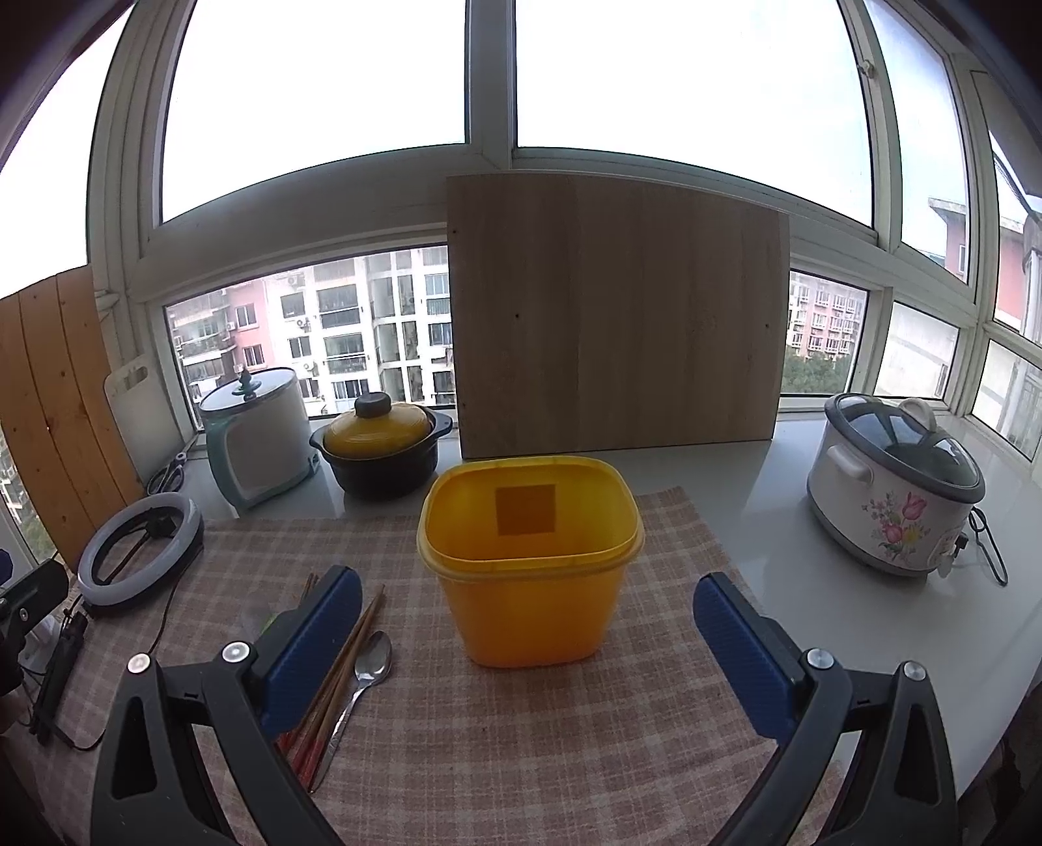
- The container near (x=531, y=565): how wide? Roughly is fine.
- 13 cm
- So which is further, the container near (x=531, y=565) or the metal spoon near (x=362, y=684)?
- the metal spoon
